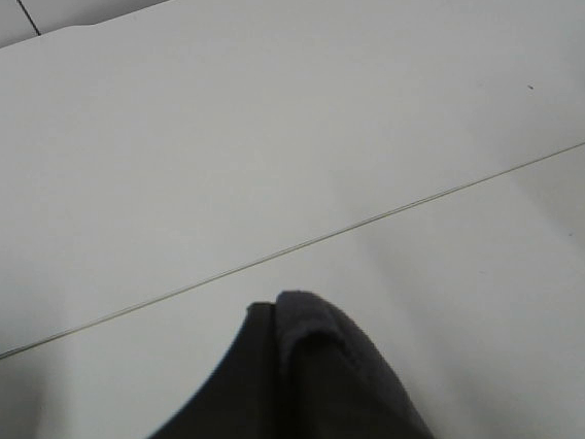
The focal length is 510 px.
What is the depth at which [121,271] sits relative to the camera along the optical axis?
1.681 ft

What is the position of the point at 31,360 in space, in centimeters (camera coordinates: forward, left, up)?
(46.7, 23.9, -12.9)

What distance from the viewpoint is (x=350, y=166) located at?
1.807 feet

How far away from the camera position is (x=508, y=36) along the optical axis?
64.3cm

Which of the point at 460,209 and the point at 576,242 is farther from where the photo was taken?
the point at 460,209

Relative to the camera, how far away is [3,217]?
59.0 centimetres

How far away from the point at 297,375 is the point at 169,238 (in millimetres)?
459

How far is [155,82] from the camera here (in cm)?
71.3

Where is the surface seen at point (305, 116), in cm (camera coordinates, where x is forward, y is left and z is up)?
(61.3, -1.6, 12.4)

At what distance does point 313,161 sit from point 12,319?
34.5 cm

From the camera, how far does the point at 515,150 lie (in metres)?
0.53

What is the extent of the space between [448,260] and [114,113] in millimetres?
475

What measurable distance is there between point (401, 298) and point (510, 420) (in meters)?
0.12

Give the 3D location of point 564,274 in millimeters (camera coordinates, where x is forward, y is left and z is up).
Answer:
(435, -226, -45)

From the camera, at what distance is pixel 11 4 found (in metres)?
0.82

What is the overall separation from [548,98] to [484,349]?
0.31 meters

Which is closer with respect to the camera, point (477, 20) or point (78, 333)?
point (78, 333)

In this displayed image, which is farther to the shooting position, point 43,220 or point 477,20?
point 477,20

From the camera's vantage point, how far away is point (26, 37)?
2.849 feet

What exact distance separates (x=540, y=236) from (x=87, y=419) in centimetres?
41.8

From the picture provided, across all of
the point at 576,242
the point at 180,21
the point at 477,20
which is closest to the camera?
the point at 576,242

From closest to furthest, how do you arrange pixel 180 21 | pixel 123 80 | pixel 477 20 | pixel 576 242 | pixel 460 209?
pixel 576 242
pixel 460 209
pixel 477 20
pixel 123 80
pixel 180 21

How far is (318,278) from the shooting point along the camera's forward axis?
0.47 metres
